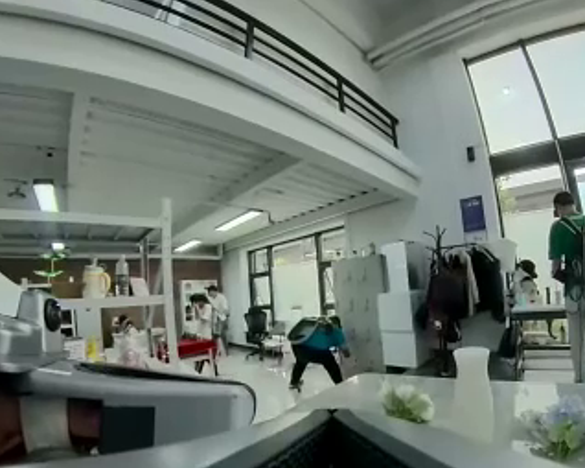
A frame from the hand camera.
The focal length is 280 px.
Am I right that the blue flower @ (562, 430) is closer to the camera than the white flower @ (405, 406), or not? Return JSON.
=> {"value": true}
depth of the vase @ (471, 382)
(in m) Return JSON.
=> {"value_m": 0.45}
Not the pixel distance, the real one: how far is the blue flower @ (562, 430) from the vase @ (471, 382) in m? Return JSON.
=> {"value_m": 0.23}
